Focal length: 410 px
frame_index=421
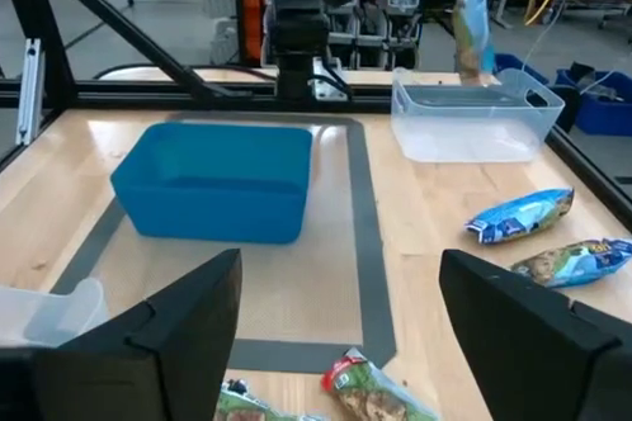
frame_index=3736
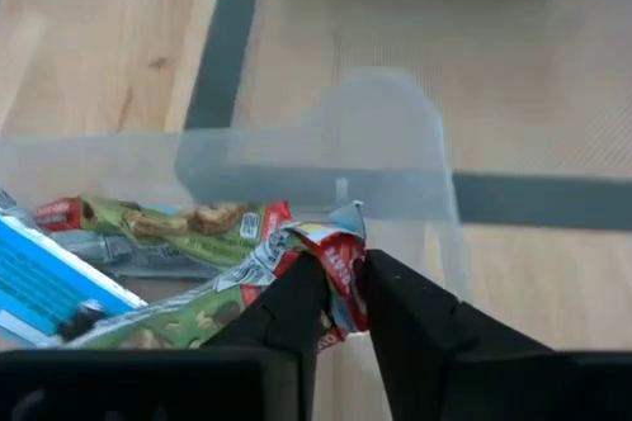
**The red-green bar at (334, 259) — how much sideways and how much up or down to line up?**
0.3 cm to the left; 0.6 cm up

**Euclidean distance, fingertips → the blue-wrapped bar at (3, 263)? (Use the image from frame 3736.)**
roughly 12.0 cm

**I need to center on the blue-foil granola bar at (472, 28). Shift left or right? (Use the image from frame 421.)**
right

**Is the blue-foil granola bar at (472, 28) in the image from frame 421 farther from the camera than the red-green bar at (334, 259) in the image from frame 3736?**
yes

